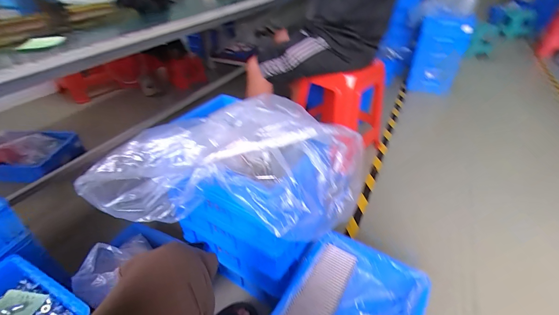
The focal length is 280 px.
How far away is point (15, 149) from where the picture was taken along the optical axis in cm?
120.4

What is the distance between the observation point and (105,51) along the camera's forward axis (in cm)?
62.4

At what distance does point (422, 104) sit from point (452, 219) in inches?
52.10

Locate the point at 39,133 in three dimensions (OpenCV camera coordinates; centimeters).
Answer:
(-111.3, -11.0, 130.0)

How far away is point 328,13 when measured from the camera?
1.07 meters

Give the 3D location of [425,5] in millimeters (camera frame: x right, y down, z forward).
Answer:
(1103, -1143, 2113)

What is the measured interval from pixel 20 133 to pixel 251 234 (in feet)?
4.11

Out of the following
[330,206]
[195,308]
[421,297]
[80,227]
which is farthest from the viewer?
[80,227]

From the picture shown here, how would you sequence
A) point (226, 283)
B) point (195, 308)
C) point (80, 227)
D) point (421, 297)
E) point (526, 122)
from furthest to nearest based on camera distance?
point (526, 122) > point (80, 227) > point (226, 283) > point (421, 297) > point (195, 308)

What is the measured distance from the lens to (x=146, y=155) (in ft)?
2.10

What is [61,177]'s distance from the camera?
42.62 inches

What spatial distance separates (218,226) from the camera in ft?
2.57

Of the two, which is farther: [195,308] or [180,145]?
[180,145]

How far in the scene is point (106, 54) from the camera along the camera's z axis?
63.5 centimetres

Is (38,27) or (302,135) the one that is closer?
(302,135)

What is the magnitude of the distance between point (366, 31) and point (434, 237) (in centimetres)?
79.7

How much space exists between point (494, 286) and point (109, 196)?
3.703 ft

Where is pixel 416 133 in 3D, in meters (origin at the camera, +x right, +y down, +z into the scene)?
(1.049, -0.180, 2.139)

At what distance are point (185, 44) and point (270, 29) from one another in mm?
920

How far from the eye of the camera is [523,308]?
822 mm

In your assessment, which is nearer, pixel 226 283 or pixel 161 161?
pixel 161 161

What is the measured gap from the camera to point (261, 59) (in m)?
1.19

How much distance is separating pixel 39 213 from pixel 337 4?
1.46 meters
